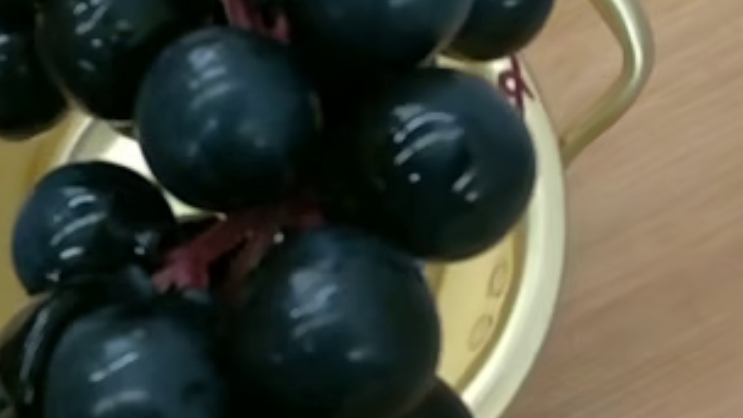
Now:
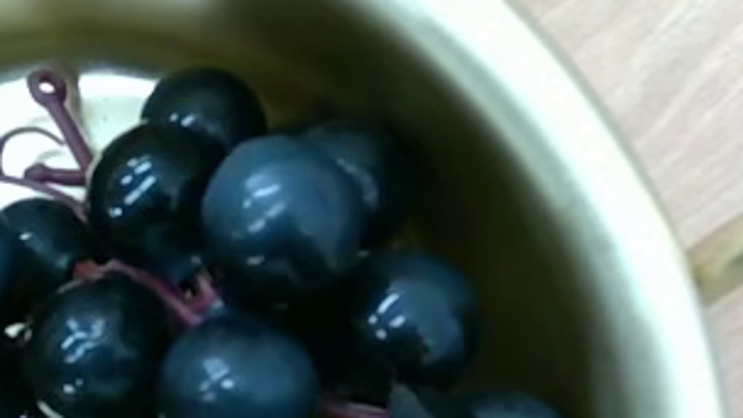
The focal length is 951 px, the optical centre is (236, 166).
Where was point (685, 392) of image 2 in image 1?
[544, 174]
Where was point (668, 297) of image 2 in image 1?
[540, 134]
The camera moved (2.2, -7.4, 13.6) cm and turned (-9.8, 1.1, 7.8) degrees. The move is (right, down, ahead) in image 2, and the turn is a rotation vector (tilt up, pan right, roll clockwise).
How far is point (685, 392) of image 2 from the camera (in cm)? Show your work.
Match in image 1: (544, 174)
Lens distortion: small
Without the rotation = (544, 174) rotated by (9.8, -1.1, -7.8) degrees = (516, -31)
Parallax in y = -31 − 392 = -423 px
Pixels from centre = -31 − 166 = -197 px
Depth = (focal length × move down − pixels from centre × move ahead) / parallax = (951 × (-7.4) − (-197) × 13.6) / (-423) = (-7037.4 − (-2679.2)) / (-423) = -4358.2 / (-423) = 10.3 cm
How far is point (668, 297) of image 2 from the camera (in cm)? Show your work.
Match in image 1: (540, 134)
Lens distortion: small
Without the rotation = (540, 134) rotated by (9.8, -1.1, -7.8) degrees = (509, -71)
Parallax in y = -71 − 297 = -368 px
Pixels from centre = -71 − 166 = -237 px
Depth = (focal length × move down − pixels from centre × move ahead) / parallax = (951 × (-7.4) − (-237) × 13.6) / (-368) = (-7037.4 − (-3223.2)) / (-368) = -3814.2 / (-368) = 10.4 cm
